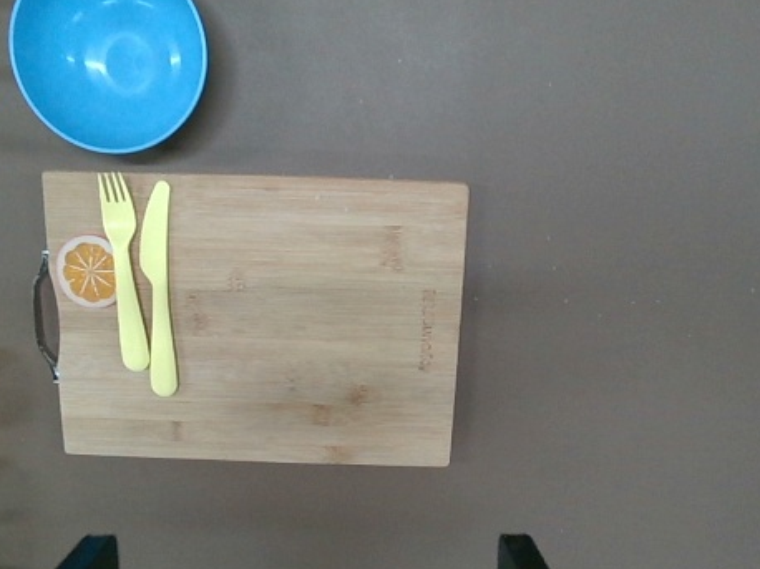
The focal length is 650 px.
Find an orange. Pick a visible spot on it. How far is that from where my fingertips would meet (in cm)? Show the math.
Where the fingertips would meet: at (310, 548), depth ≈ 16.4 cm
Orange: at (85, 274), depth ≈ 50.5 cm
Ahead = object depth − fingertip depth = 50.5 − 16.4 = 34.1 cm
Right of the fingertips ≈ -19.8 cm
Down from the fingertips ≈ -8.7 cm
Total distance = √(ahead² + right² + down²) = √(34.1² + (-19.8)² + (-8.7)²) = 40.4 cm
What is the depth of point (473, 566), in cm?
58.1
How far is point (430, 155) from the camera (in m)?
0.499
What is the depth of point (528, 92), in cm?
48.9
